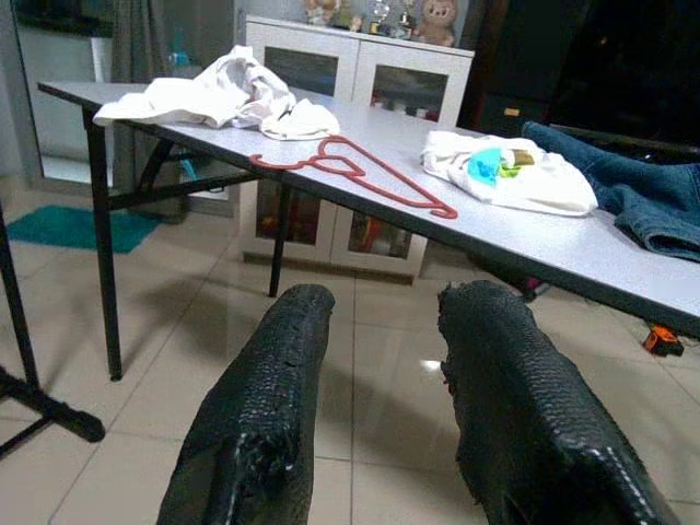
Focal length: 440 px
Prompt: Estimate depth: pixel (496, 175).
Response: Approximately 595 mm.

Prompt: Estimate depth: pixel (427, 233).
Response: Approximately 471 mm.

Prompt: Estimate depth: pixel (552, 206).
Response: Approximately 558 mm.

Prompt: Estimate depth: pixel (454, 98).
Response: Approximately 1568 mm.

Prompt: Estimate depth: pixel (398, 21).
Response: Approximately 1750 mm.

